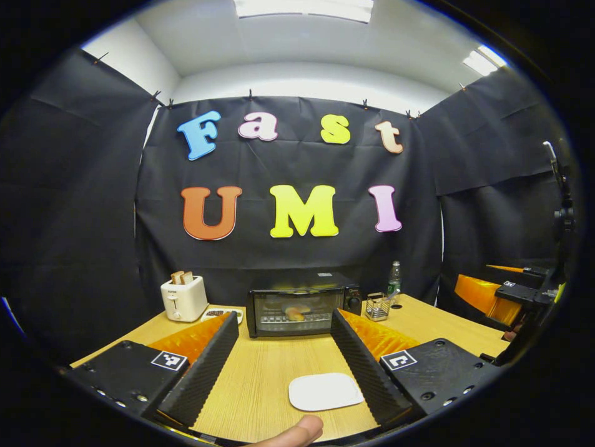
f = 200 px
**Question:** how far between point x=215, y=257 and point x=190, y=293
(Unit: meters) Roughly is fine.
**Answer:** roughly 0.30 meters

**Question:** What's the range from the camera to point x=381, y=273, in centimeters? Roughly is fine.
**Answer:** It's 95 centimeters away.

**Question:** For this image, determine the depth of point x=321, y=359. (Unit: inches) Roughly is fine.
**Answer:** Estimated at 15 inches.

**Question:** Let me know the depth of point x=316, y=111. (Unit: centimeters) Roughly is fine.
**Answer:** Point x=316, y=111 sits about 107 centimeters away.

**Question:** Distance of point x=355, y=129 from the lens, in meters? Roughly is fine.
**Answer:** Point x=355, y=129 sits about 1.06 meters away.

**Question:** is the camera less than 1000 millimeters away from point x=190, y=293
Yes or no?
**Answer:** Yes.

